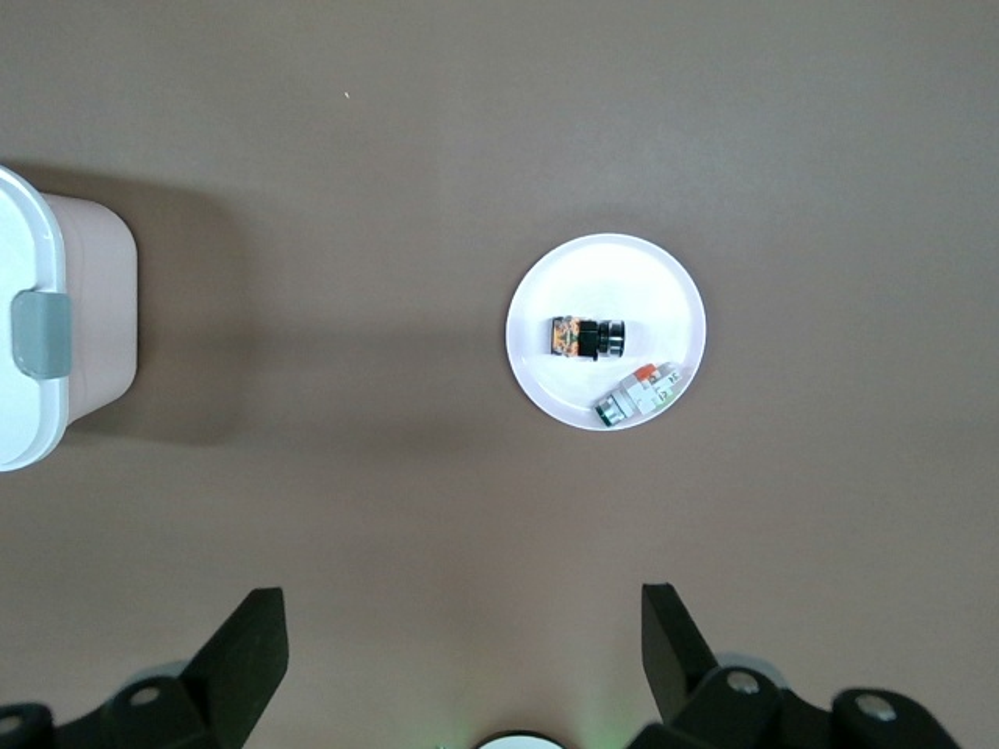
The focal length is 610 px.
### The white plate @ (x=601, y=276), relative to the gripper: left side or right side?
A) left B) right
B

### would 32 centimeters of forward travel leave the gripper short of the white plate @ (x=601, y=276)
A) No B) Yes
B

### Please tell me if, in the camera image, the end effector must shift up or down to be aimed at the white plate @ (x=601, y=276).
A) down B) up
B

